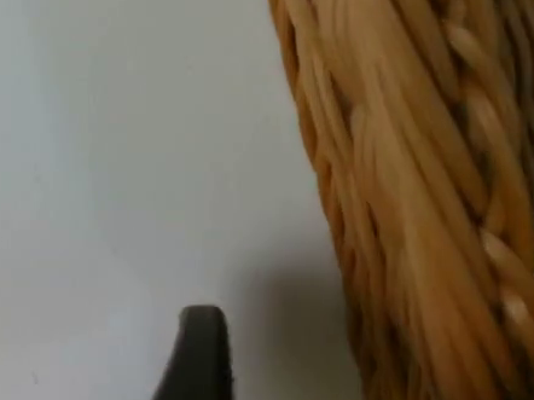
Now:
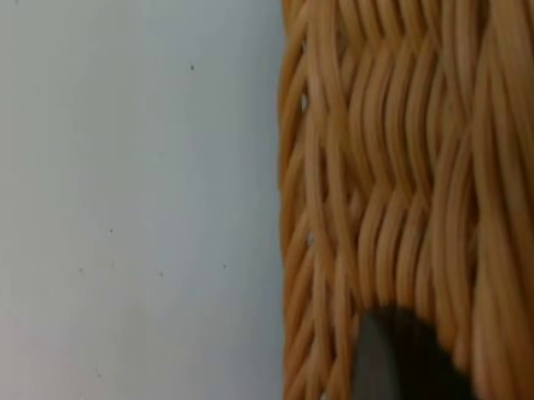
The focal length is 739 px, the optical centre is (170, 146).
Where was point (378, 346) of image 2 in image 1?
on the gripper
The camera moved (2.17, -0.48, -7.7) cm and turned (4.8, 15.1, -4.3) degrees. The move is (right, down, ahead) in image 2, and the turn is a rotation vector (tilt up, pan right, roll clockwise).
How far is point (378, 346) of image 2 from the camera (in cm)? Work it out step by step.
In image 1: it moves with the camera, so can't triangulate
Depth by eye ~ 10.7 cm
